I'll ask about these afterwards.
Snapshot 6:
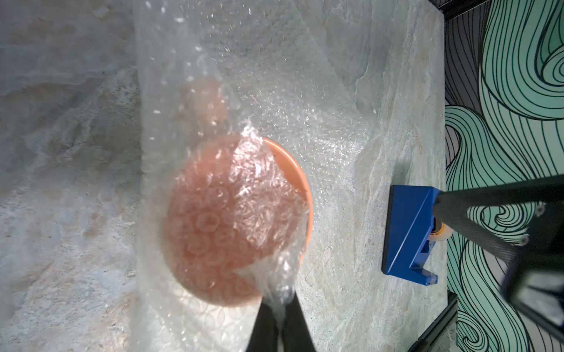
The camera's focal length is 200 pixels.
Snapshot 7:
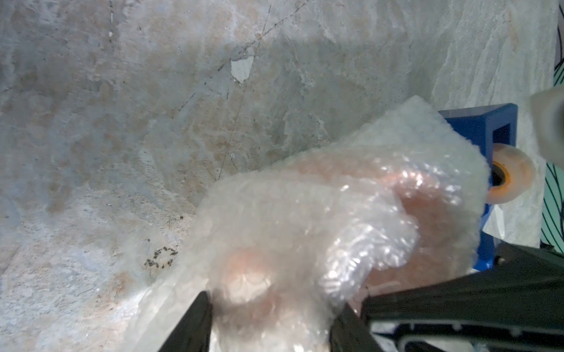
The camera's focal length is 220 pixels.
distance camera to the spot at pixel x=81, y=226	4.8 inches
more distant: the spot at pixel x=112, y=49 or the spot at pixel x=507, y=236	the spot at pixel x=507, y=236
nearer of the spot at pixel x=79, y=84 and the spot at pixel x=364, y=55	the spot at pixel x=79, y=84
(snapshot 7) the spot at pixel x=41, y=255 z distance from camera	4.5 inches
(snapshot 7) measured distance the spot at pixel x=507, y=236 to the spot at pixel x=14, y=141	23.6 inches
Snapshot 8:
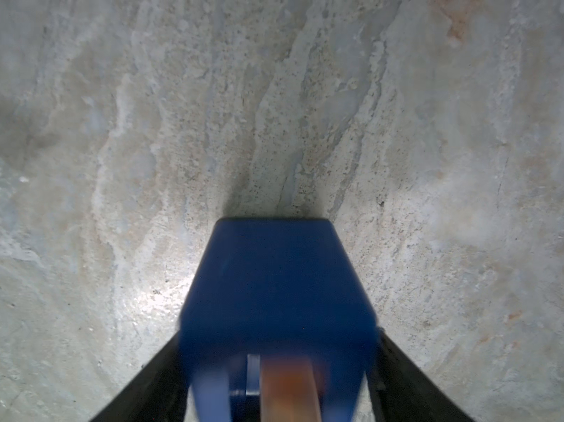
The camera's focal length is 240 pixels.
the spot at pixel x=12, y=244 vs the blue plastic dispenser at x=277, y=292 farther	the spot at pixel x=12, y=244
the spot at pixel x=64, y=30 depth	3.8 inches
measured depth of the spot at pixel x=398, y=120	4.9 inches
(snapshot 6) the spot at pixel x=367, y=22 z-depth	12.8 inches
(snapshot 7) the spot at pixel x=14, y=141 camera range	4.1 inches
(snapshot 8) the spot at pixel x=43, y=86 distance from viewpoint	4.0 inches
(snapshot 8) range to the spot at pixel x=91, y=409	6.6 inches
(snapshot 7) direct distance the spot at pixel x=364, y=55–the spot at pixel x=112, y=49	7.8 inches
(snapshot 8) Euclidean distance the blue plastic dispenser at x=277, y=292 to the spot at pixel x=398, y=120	4.1 inches
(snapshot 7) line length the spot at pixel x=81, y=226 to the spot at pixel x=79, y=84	3.1 inches
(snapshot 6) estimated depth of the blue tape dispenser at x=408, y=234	13.2 inches
